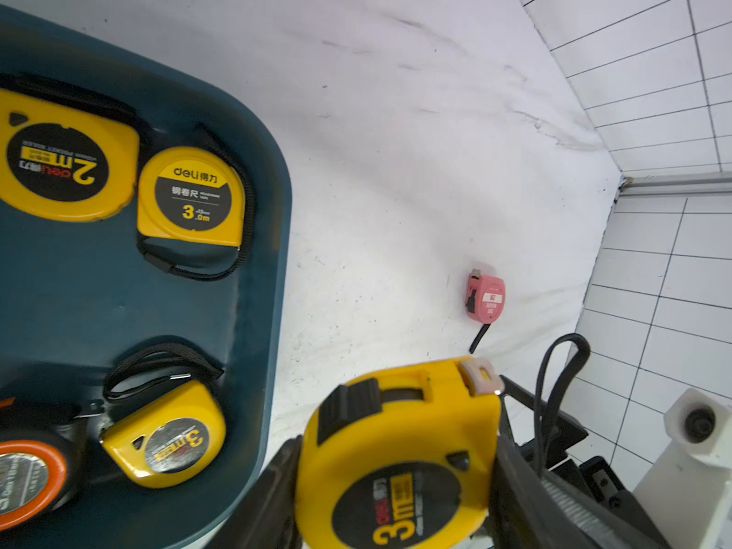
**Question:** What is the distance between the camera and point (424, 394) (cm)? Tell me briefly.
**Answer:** Seen from the camera, point (424, 394) lies at a depth of 7.7 cm.

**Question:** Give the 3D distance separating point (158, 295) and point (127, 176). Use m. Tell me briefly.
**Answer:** Going straight from point (158, 295) to point (127, 176) covers 0.075 m.

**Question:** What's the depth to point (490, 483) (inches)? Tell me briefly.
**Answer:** In camera coordinates, point (490, 483) has a depth of 3.2 in.

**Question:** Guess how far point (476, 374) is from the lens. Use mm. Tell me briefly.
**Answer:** Point (476, 374) appears at a camera distance of 80 mm.

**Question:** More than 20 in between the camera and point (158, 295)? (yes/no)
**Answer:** No

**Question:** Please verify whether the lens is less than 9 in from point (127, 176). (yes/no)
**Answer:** Yes

